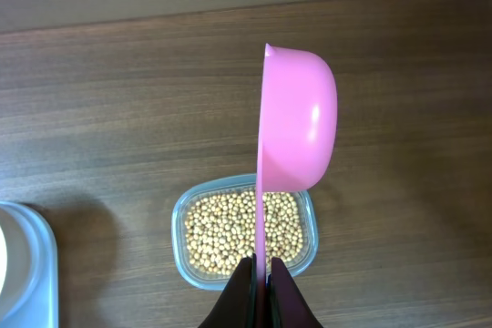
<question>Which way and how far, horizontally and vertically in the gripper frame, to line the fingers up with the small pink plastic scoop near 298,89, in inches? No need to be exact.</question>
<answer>Move 1 in right and 2 in up.</answer>
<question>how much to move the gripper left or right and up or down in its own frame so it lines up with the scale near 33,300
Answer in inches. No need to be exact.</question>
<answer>You'd move 11 in left and 9 in down.</answer>
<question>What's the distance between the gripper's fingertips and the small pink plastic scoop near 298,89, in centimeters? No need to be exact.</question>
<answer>7 cm.</answer>
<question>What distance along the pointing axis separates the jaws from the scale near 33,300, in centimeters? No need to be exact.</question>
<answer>Estimated 17 cm.</answer>
